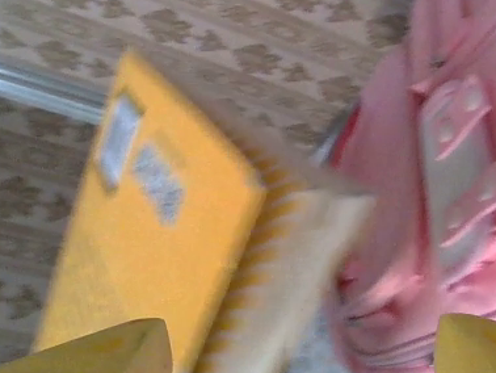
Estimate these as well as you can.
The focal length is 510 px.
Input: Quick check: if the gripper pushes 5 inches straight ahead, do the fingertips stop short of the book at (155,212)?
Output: no
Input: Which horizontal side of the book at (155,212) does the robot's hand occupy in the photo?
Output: right
